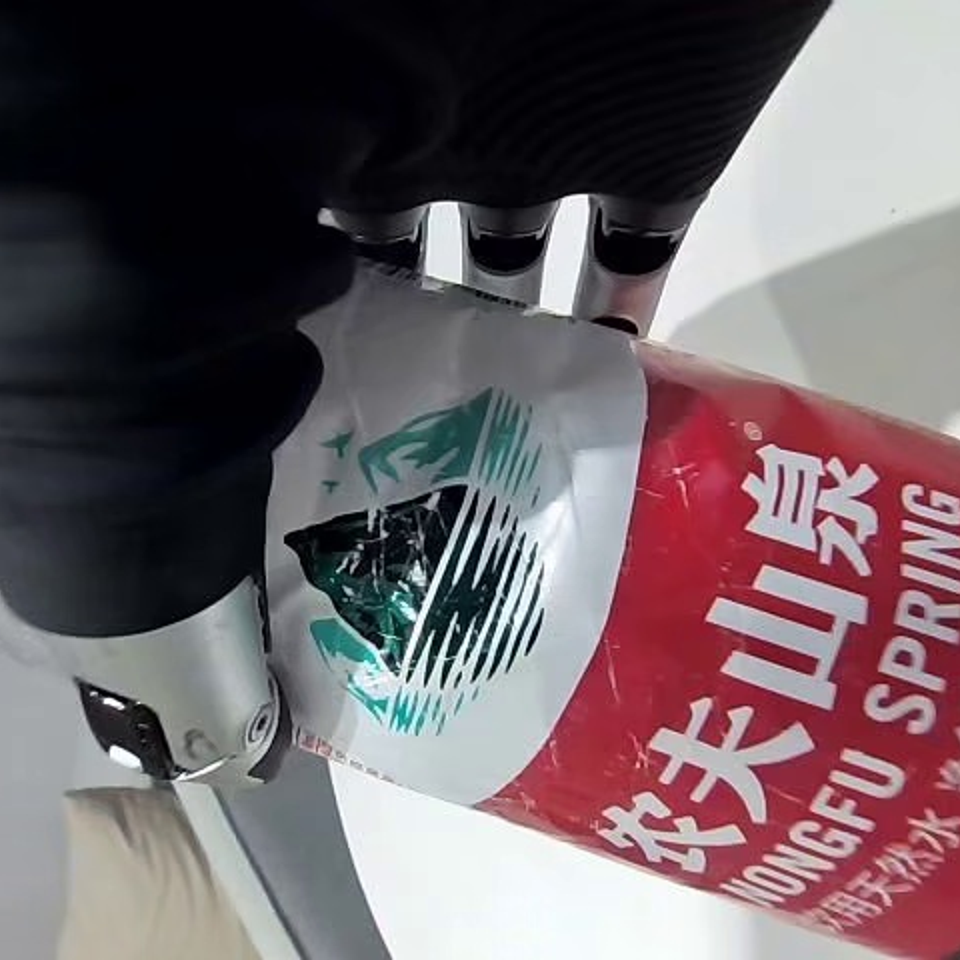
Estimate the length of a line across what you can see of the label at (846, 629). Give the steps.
Physical span ~ 6.8 cm
Endpoints: (749, 902), (918, 431)
Apparent span = sqrt((918 - 749)**2 + (902 - 431)**2) = 500 px
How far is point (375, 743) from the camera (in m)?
0.083
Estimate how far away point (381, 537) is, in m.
0.076
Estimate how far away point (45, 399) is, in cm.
4.6
